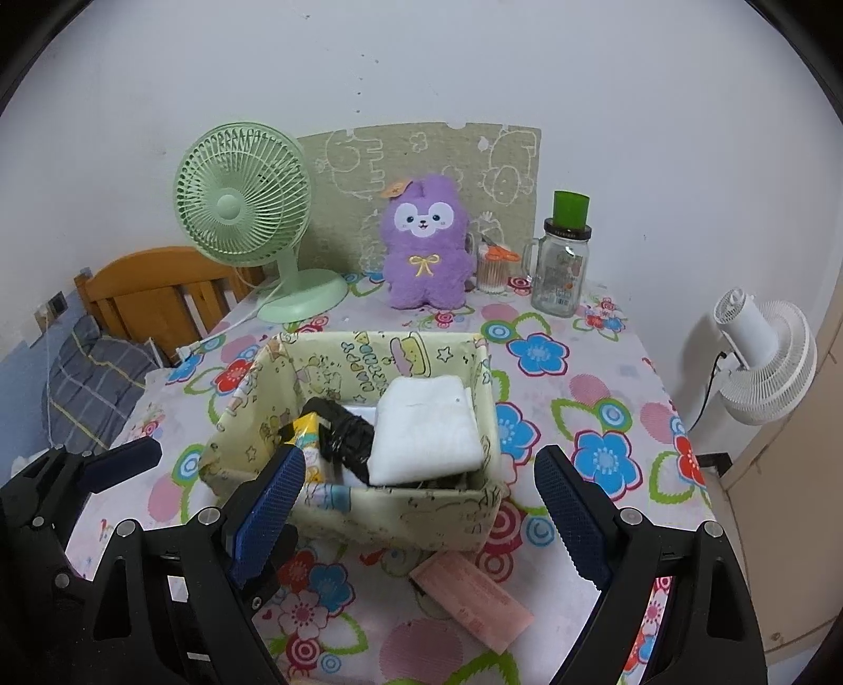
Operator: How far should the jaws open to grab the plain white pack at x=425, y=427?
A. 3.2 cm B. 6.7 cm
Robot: B. 6.7 cm
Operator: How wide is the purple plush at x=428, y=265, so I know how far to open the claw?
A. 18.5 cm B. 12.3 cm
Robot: B. 12.3 cm
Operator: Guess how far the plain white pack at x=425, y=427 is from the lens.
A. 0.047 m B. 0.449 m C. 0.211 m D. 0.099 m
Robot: C. 0.211 m
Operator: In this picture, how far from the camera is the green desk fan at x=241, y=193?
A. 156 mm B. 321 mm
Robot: B. 321 mm
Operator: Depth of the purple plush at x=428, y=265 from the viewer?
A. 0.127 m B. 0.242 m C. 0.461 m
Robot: C. 0.461 m
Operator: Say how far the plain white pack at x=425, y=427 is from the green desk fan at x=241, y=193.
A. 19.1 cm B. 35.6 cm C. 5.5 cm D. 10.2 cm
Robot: B. 35.6 cm
